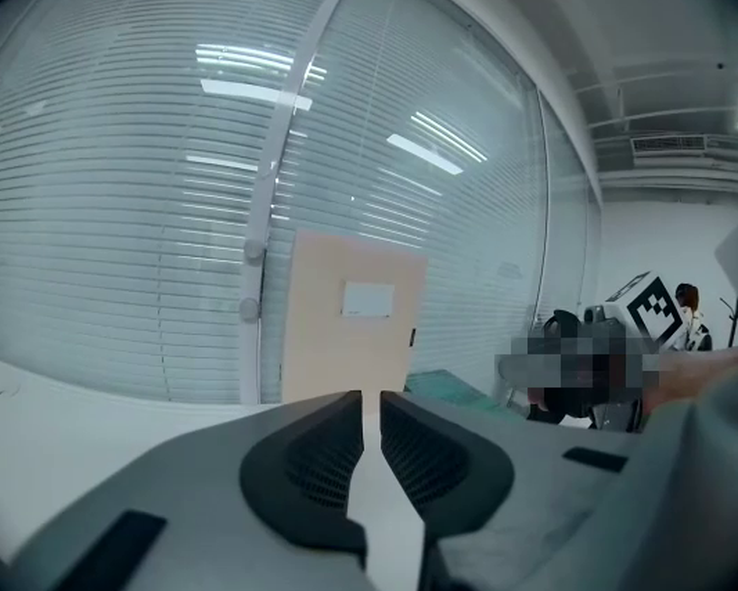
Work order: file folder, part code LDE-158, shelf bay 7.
Question: Tell me whether pixel (529, 222) is closer to the camera than the spot located at (352, 332). Yes or no?
Answer: No.

Question: Checking: how far is pixel (266, 285) from my camera right now (centimeters)?
Answer: 35 cm.

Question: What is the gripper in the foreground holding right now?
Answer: Nothing, it looks empty.

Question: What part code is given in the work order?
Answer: LDE-158

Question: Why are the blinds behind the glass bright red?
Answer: They aren't red; the blinds are a pale whitish grey.

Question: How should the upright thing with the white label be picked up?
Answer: Grip it gently by its narrow edges and keep it upright so it doesn't tip over.

